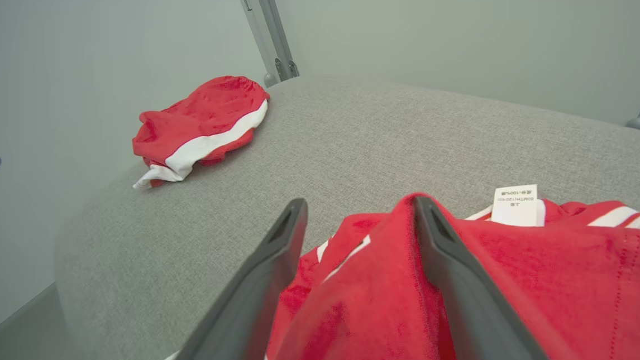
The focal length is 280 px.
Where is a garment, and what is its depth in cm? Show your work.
Pixel: (205, 126)
Opposite edges: (141, 156), (268, 95)
Apparent size = √((268 − 141)² + (156 − 95)²) = 141 px
Real size ≈ 18.6 cm
Distance from the camera = focal length × real size / apparent size = 280 × 18.6 / 141 = 36.9 cm
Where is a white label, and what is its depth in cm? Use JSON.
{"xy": [515, 197], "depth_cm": 18.3}
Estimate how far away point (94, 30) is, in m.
0.539
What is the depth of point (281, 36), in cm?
91.6
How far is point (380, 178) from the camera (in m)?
0.258
